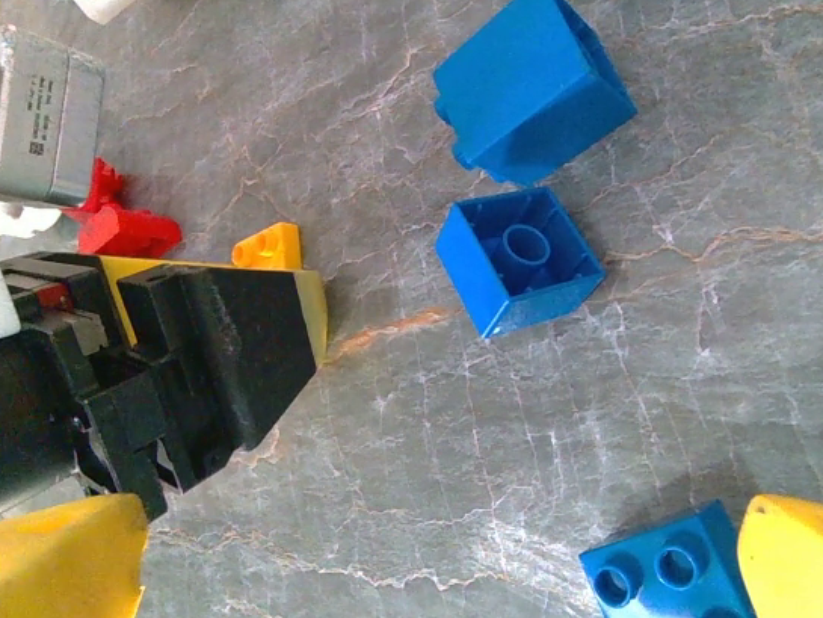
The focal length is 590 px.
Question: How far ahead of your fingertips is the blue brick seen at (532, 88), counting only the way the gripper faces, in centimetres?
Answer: 8.4

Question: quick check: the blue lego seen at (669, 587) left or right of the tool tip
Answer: right

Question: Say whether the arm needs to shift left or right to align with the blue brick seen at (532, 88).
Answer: right

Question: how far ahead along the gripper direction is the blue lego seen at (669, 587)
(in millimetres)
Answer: 19

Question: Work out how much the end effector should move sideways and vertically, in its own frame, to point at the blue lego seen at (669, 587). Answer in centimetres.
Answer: right by 4.9 and down by 4.0

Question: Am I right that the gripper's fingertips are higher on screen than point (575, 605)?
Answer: yes

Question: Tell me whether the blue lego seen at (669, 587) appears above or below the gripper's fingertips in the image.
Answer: below

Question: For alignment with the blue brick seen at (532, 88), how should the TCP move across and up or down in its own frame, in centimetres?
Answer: right by 2.2 and up by 5.6

